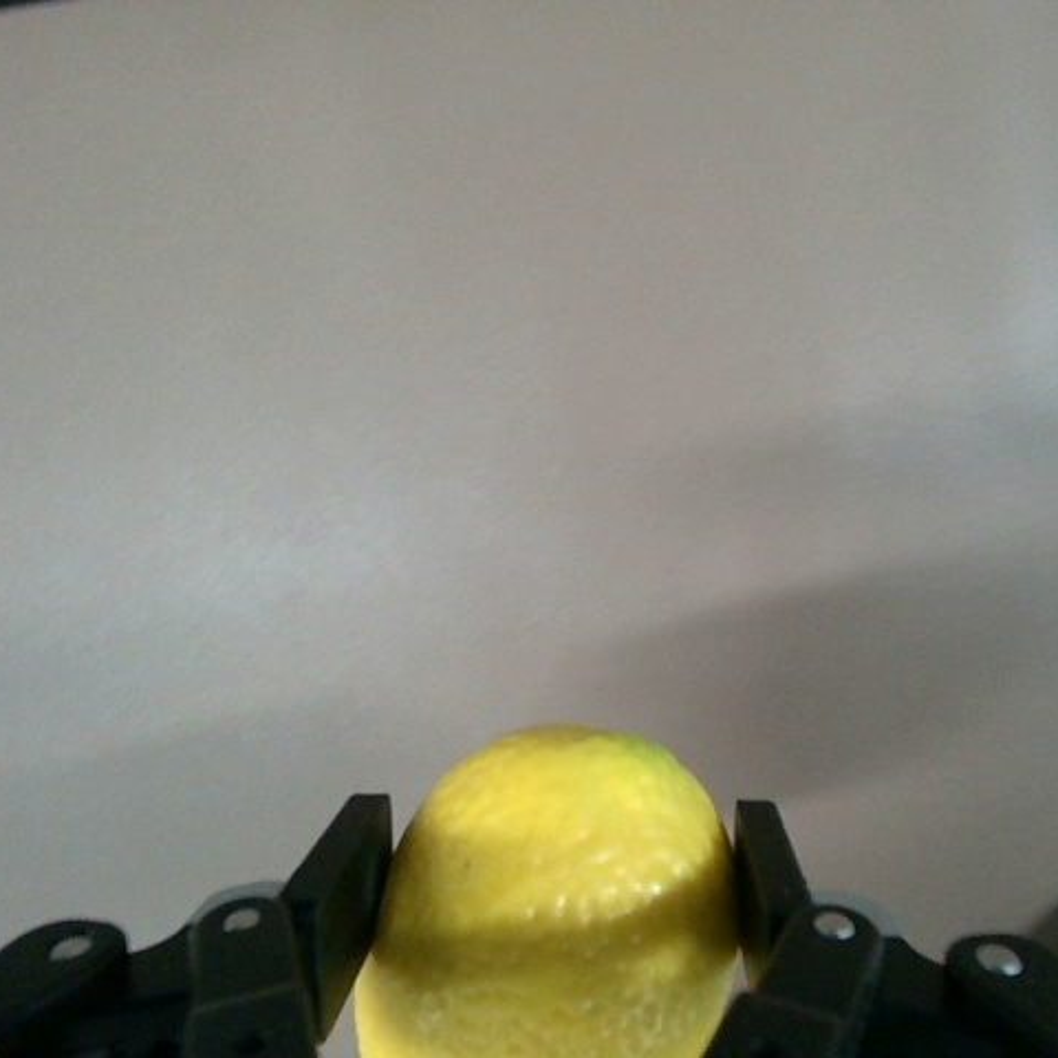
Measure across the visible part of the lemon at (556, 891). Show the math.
Physical size ≈ 5.4 cm
Edge pixels: (386, 891), (735, 891)
Apparent size = 735 - 386 = 349 px
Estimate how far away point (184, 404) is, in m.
0.324
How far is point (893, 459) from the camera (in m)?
0.327
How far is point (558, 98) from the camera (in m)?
0.322
